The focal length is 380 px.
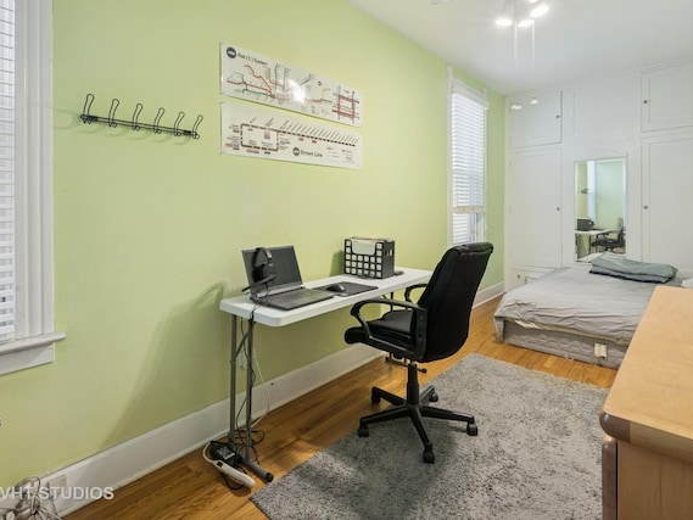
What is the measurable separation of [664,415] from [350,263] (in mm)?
2155

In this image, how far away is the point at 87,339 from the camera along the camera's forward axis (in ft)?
5.10

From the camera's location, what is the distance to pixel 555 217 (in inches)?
195

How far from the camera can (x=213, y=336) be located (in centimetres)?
202

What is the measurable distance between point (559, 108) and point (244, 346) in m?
4.80

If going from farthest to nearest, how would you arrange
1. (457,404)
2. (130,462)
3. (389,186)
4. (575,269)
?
(575,269) > (389,186) > (457,404) > (130,462)

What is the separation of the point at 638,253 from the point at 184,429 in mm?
4963

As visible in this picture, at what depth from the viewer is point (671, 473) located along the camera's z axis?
0.57 m

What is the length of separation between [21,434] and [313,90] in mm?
2295

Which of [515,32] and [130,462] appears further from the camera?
[515,32]

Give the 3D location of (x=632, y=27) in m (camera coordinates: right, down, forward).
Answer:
(2.41, -1.97, 3.36)

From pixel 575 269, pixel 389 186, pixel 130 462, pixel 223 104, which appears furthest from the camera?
pixel 575 269

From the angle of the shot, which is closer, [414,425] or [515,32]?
[414,425]

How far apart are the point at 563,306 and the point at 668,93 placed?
288 centimetres

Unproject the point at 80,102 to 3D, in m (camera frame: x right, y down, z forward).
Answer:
(-1.07, -0.63, 1.50)

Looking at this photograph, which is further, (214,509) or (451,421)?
(451,421)

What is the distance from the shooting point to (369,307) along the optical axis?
3.13 metres

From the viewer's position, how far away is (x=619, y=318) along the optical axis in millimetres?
2924

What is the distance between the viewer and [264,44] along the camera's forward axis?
2.18 meters

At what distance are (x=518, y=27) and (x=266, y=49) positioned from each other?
2268 mm

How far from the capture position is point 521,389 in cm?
263

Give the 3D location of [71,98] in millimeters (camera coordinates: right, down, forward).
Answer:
(-1096, -644, 1477)

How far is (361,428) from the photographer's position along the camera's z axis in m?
2.05
